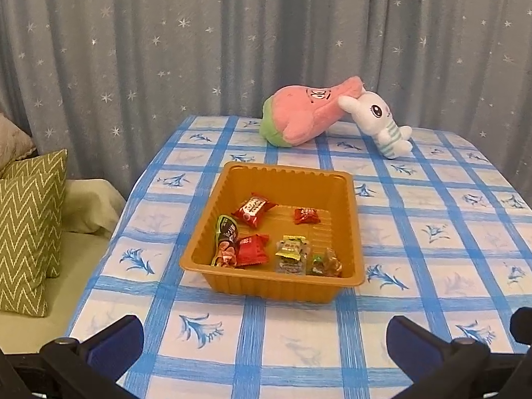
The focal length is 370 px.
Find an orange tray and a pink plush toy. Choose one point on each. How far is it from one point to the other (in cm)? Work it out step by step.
Orange tray: pixel (293, 188), depth: about 63.1 cm
Pink plush toy: pixel (296, 113), depth: about 76.7 cm
Gap across the image: about 17.6 cm
Depth gap = 76.7 - 63.1 = 13.6 cm
Straight-line distance = sqrt(gap across the image^2 + depth gap^2) = sqrt(17.6^2 + 13.6^2) = 22.2 cm
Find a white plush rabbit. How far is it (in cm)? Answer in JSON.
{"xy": [371, 113], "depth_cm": 74.3}
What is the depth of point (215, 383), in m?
0.371
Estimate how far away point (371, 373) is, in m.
0.382
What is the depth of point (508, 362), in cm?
7.9
